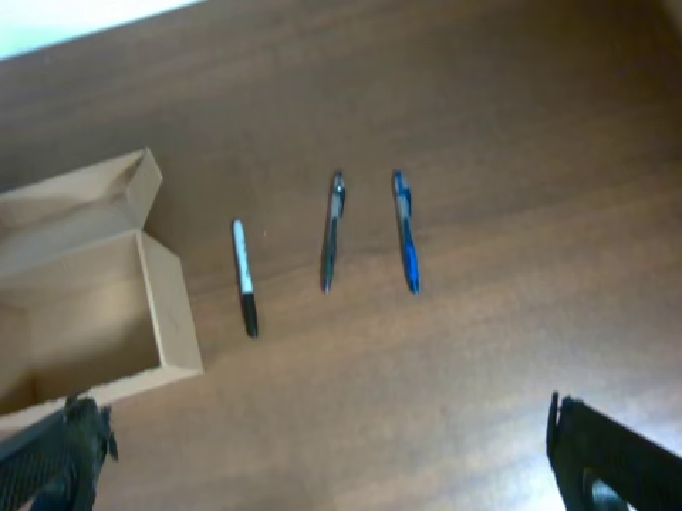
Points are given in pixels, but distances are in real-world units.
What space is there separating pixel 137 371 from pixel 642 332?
20.92 inches

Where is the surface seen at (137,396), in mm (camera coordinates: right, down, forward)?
(-218, 151, 485)

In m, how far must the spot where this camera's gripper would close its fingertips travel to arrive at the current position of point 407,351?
0.40

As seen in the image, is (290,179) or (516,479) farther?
(290,179)

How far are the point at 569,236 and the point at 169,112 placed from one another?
0.50m

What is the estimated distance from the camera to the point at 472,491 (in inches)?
17.48

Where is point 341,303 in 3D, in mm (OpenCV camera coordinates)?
(1, 51, 501)

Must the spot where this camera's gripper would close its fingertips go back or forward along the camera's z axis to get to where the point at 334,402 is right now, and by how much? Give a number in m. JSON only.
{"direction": "forward", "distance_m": 0.378}

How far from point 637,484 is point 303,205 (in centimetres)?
48.2

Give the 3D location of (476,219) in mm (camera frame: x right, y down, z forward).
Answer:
(151, -41, 519)

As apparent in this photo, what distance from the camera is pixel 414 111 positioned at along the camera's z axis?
56.2 centimetres

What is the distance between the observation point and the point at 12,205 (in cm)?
52.4

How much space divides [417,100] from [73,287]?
455mm

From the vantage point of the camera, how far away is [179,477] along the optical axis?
460 mm

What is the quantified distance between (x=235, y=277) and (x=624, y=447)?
47.2cm

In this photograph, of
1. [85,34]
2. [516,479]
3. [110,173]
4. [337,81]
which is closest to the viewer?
[516,479]

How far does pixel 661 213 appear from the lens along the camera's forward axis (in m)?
0.51

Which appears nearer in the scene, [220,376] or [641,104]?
[220,376]

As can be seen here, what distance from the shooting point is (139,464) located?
46.5cm

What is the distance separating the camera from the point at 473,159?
540 millimetres

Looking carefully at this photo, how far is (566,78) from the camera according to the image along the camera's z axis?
1.850ft

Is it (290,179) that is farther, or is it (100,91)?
(100,91)

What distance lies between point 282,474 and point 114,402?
195mm

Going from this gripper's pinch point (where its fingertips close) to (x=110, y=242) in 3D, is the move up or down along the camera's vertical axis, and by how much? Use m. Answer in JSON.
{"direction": "up", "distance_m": 0.048}

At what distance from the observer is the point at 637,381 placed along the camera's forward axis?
0.46 metres

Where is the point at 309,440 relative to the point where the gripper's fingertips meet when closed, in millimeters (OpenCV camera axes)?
(-30, 152, 369)

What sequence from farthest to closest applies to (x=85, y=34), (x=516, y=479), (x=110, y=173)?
(x=85, y=34), (x=110, y=173), (x=516, y=479)
